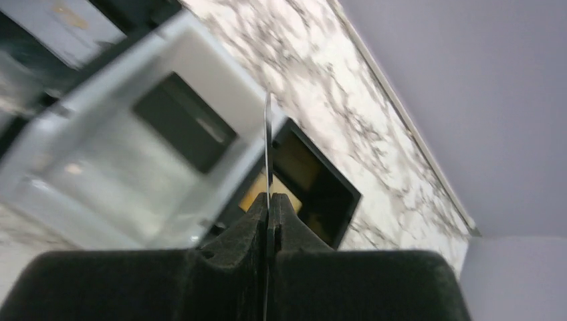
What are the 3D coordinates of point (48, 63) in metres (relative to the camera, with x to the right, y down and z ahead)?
(-0.194, -0.081, 0.234)

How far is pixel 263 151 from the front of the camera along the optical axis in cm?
25.0

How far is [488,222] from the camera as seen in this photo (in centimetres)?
59.8

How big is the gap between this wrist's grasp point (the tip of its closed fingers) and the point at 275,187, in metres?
0.189

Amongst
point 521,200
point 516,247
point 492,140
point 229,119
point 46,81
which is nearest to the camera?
point 46,81

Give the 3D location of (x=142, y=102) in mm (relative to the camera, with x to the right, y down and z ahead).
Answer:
(-133, -56, 268)

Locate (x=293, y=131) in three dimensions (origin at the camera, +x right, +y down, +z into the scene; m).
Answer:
(0.007, -0.029, 0.270)

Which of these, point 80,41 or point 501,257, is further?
point 501,257

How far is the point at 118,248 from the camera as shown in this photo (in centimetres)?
20.6

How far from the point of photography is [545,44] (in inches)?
14.53

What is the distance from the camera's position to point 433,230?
20.45 inches

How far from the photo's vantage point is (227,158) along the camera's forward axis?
28.0cm

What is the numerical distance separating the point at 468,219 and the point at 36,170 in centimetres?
70.4

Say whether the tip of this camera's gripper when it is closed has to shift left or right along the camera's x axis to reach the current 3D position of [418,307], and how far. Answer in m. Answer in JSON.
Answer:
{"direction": "right", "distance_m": 0.021}

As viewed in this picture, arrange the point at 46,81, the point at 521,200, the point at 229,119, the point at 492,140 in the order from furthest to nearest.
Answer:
the point at 521,200
the point at 492,140
the point at 229,119
the point at 46,81

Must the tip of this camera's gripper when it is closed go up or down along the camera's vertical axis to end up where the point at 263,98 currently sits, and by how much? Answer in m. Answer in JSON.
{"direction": "up", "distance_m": 0.075}

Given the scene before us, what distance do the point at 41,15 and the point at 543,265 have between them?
0.772 m

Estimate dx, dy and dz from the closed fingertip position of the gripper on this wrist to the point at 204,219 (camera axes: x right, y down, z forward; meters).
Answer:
(-0.050, 0.022, 0.056)

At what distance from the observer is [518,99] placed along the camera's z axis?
0.427 meters

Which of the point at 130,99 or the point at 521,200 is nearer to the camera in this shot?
the point at 130,99

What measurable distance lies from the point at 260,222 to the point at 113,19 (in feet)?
0.889

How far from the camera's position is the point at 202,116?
0.292 m

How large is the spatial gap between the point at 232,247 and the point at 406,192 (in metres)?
0.469

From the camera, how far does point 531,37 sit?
37.3 centimetres

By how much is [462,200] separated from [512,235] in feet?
0.383

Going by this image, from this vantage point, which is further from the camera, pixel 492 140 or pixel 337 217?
pixel 492 140

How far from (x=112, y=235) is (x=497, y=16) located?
50.4 cm
